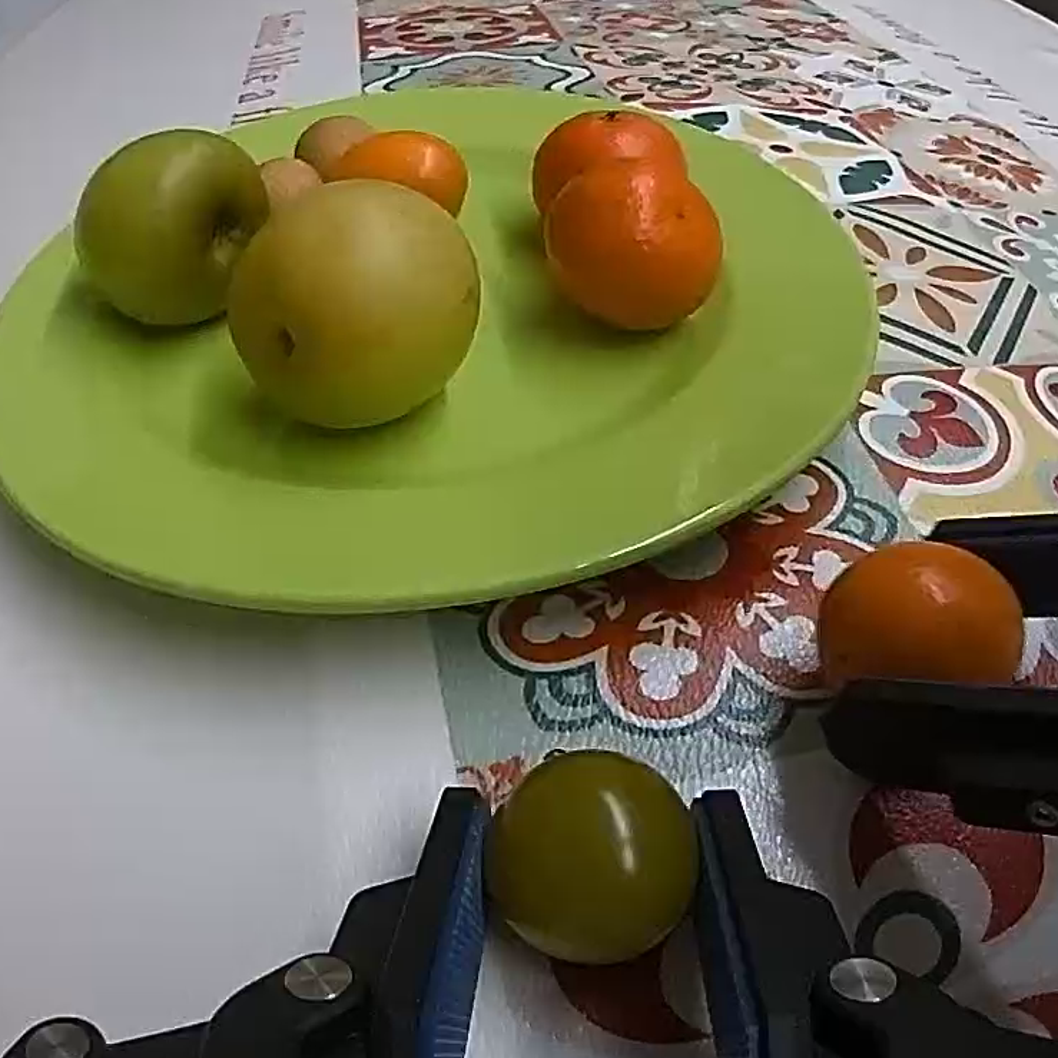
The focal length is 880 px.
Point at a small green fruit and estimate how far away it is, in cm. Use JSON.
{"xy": [593, 874], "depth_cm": 10.3}
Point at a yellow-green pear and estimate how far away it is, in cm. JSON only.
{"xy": [357, 304], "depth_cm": 14.5}
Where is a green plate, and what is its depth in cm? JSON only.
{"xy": [457, 494], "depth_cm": 15.3}
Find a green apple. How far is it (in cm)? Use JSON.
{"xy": [171, 225], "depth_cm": 16.8}
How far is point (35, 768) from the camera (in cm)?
13.0
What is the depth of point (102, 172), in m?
0.17
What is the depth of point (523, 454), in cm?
17.2
